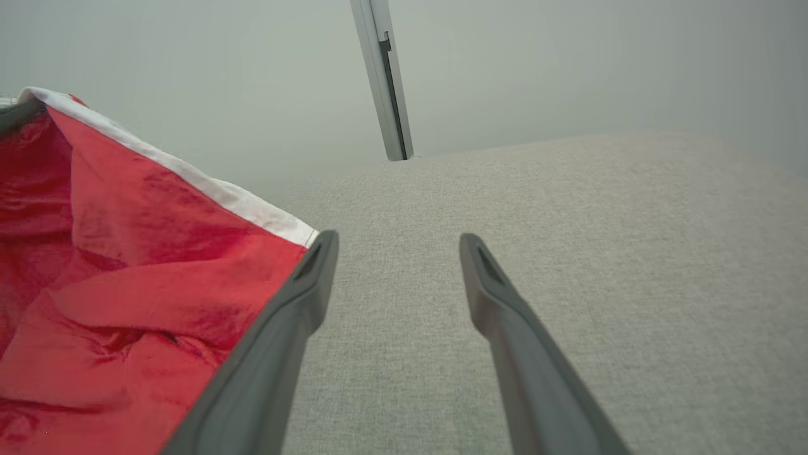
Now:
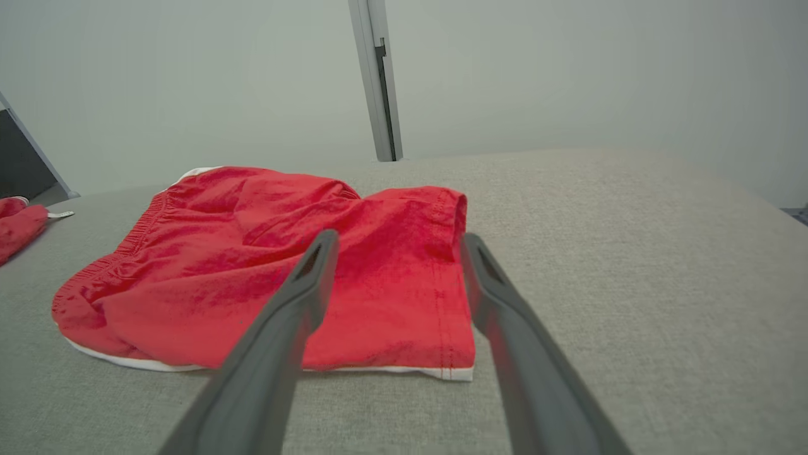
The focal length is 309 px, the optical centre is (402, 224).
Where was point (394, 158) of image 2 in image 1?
[404, 156]
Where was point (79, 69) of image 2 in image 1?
[86, 85]
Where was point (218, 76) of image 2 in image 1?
[223, 83]
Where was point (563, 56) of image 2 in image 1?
[578, 38]
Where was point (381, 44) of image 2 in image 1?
[385, 38]
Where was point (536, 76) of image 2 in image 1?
[550, 61]
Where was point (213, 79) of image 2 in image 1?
[218, 86]
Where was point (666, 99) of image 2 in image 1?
[691, 77]
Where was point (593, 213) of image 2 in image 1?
[627, 207]
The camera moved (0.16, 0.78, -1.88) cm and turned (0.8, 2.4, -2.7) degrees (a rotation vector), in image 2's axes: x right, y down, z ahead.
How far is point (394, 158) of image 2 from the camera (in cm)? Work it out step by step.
Match in image 1: (404, 156)
Lens distortion: small
With the camera's turn undone = (404, 156) rotated by (-0.8, -2.4, 2.7) degrees = (394, 160)
Disparity in y = 160 - 158 = 2 px, too small to triangulate
Estimated depth ~ 74.8 cm
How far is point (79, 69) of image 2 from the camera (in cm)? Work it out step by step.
Match in image 1: (86, 85)
Lens distortion: too large to triangulate
Estimated depth ~ 68.1 cm
